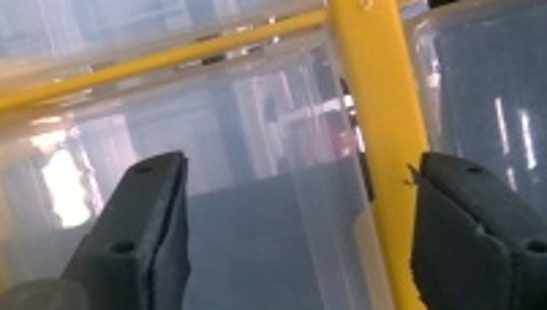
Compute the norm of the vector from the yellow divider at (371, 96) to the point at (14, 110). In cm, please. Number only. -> 7.2
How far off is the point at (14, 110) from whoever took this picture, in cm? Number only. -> 12.0
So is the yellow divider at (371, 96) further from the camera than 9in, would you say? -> no
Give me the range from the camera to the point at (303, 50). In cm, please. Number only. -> 11.6
